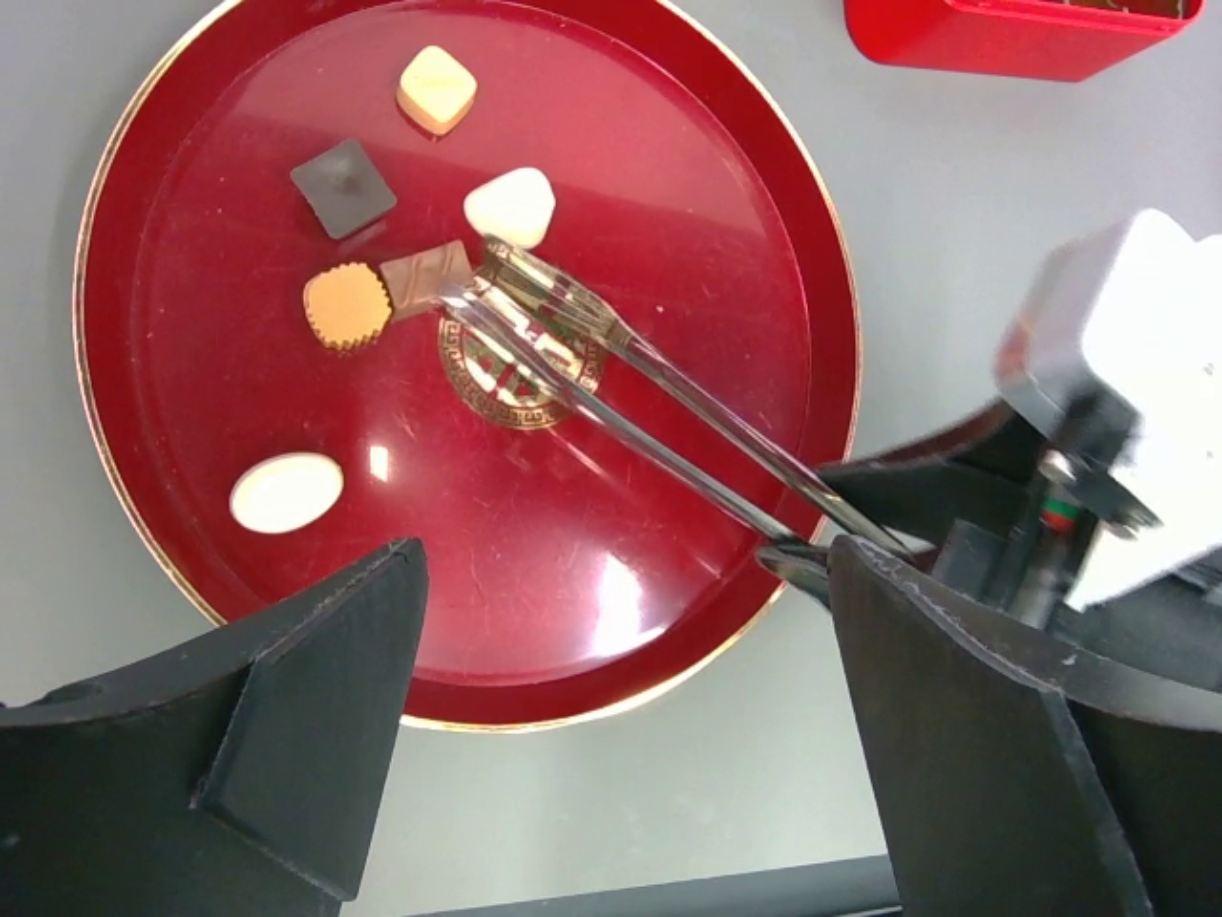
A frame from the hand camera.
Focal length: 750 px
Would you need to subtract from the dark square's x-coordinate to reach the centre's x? no
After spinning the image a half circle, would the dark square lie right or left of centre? right
